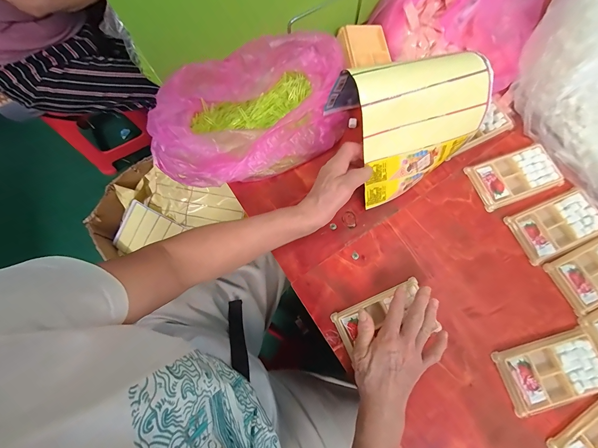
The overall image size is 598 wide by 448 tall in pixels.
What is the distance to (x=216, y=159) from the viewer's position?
42.2cm

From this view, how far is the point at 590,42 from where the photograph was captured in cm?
40.1

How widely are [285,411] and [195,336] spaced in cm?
22.5

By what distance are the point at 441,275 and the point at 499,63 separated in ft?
1.328

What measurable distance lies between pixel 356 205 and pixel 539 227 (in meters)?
0.278

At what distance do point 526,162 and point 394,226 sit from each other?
0.246 meters

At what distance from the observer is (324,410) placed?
49.9cm

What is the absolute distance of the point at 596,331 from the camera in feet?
1.264

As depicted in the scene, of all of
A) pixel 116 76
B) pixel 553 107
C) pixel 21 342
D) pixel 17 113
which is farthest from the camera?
pixel 17 113

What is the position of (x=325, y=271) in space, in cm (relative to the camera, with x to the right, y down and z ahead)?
(4.1, 7.3, 42.5)

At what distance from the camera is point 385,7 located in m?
0.491

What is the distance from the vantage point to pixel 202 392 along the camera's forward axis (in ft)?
0.900

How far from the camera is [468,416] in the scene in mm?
371

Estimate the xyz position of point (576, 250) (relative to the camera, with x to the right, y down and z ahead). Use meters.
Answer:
(0.422, 0.041, 0.419)

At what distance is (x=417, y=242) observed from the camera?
433 mm

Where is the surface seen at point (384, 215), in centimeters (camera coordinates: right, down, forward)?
(13.7, -1.4, 44.4)

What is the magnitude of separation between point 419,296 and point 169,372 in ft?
1.009

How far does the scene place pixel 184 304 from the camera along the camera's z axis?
19.78 inches

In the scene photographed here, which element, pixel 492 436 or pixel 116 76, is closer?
pixel 492 436

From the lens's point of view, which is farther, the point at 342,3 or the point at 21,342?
the point at 342,3

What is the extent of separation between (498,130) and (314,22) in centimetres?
36.7

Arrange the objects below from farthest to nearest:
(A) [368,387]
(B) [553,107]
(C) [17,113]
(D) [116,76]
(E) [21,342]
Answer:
1. (C) [17,113]
2. (D) [116,76]
3. (B) [553,107]
4. (A) [368,387]
5. (E) [21,342]
